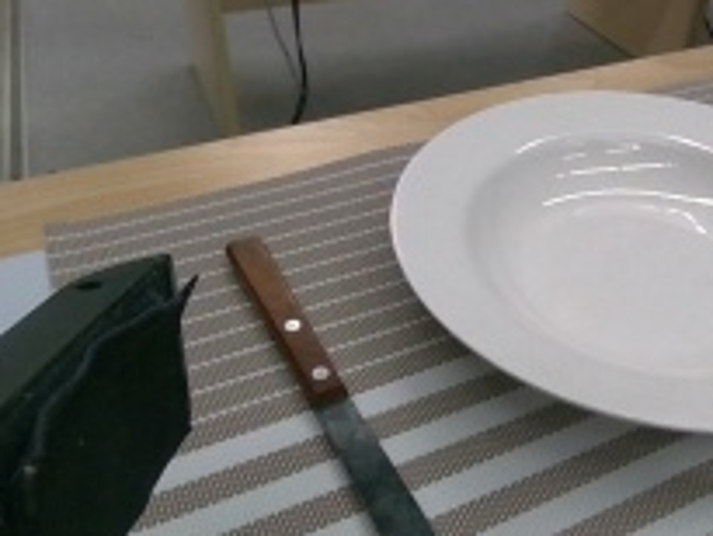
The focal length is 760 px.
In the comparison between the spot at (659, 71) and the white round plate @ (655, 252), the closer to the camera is the white round plate @ (655, 252).
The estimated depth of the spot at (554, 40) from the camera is 217 cm.
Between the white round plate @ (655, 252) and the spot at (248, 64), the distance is 193 cm.
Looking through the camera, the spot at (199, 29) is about 169 cm away.
